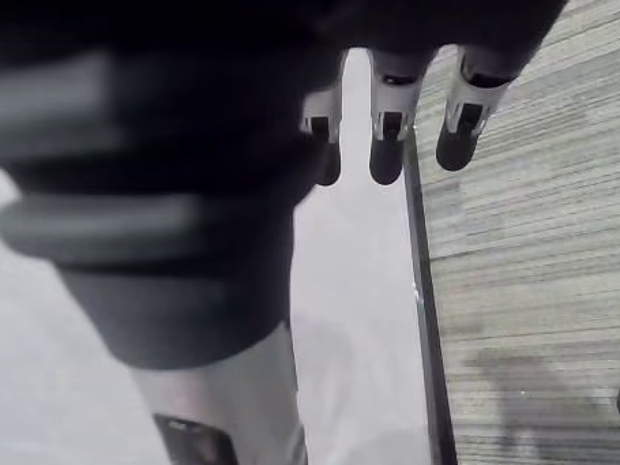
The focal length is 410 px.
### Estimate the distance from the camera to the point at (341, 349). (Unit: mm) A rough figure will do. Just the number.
430

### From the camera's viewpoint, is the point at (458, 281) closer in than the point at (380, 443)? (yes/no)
no

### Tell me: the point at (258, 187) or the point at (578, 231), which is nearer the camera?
point at (258, 187)

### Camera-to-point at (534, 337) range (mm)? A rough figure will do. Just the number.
556

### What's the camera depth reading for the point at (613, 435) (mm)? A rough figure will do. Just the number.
467

